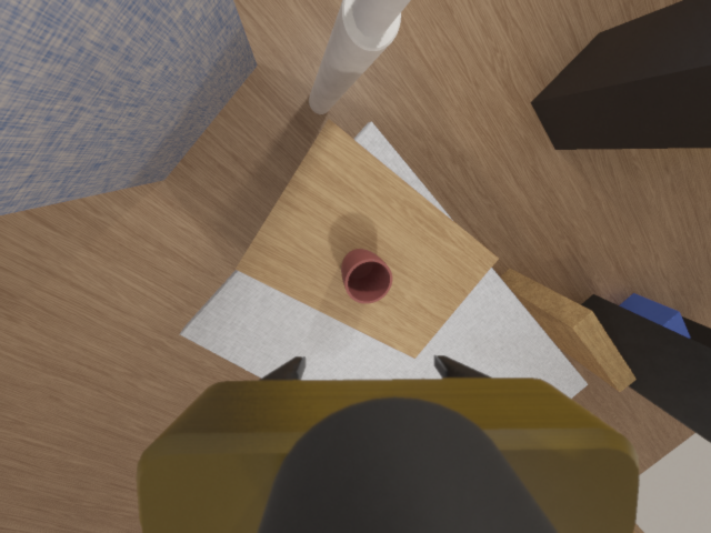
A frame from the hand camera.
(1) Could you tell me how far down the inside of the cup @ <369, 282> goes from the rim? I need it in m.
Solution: 0.083 meters
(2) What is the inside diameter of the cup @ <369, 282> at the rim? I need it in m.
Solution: 0.078 meters
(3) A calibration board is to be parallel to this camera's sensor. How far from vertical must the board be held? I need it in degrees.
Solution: 65 deg
